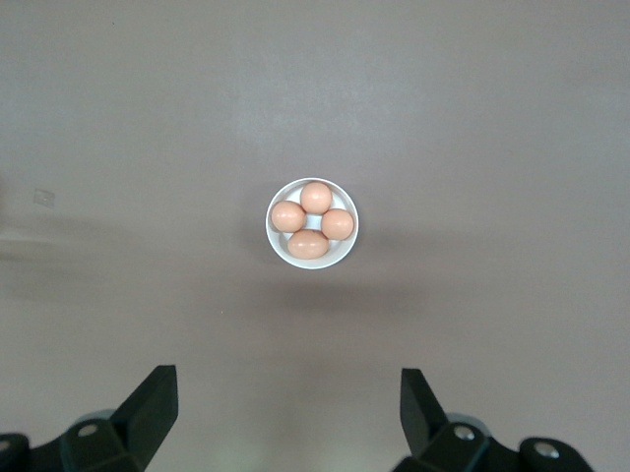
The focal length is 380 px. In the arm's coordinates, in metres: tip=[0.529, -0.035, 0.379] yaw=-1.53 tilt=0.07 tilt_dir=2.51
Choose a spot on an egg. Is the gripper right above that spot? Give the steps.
Egg: at (307, 245)
Going straight down, the gripper lands at: (318, 238)
Error right in the image ≈ -0.013 m
Error up in the image ≈ -0.007 m
Image right, in the arm's axes = (cos(yaw), sin(yaw)) = (cos(-1.53), sin(-1.53)) = (0.041, -0.999)
Image up, in the arm's axes = (-sin(yaw), cos(yaw)) = (0.999, 0.041)
Move = error right × image right + error up × image up = -0.013 × (0.041, -0.999) + (-0.007) × (0.999, 0.041) = (-0.008, 0.013) m
Target = tip + move = (0.529, -0.035) + (-0.008, 0.013) = (0.521, -0.022) m
Distance to move = √((-0.008)² + 0.013²) = 0.015 m
Lined up (within 0.02 m)? 0.015 < 0.02, so yes
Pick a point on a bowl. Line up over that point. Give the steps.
Bowl: at (289, 192)
Going straight down, the gripper lands at: (318, 238)
Error right in the image ≈ -0.037 m
Error up in the image ≈ 0.060 m
Image right, in the arm's axes = (cos(yaw), sin(yaw)) = (cos(-1.53), sin(-1.53)) = (0.041, -0.999)
Image up, in the arm's axes = (-sin(yaw), cos(yaw)) = (0.999, 0.041)
Move = error right × image right + error up × image up = -0.037 × (0.041, -0.999) + 0.060 × (0.999, 0.041) = (0.058, 0.039) m
Target = tip + move = (0.529, -0.035) + (0.058, 0.039) = (0.587, 0.004) m
Distance to move = √(0.058² + 0.039²) = 0.070 m
Lined up before moving (within 0.02 m)? 0.070 ≥ 0.02, so no
